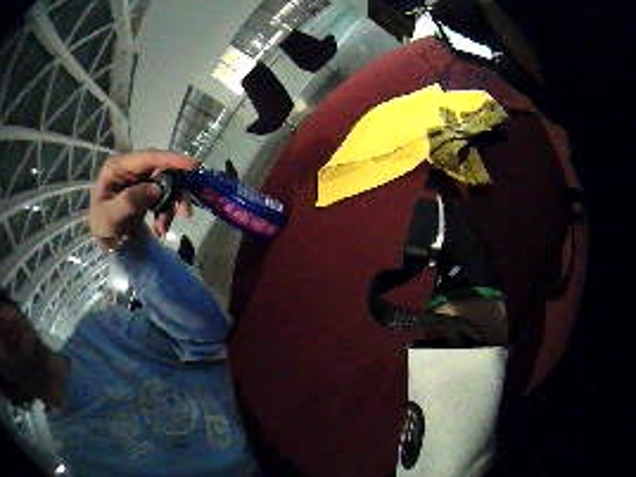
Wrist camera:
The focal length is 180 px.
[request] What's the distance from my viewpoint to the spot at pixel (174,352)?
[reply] 22.3 cm.
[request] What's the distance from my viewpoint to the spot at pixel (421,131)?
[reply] 20.4 cm.
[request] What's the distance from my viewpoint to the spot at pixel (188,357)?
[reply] 22.9 cm.
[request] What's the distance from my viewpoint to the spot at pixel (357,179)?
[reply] 25.9 cm.
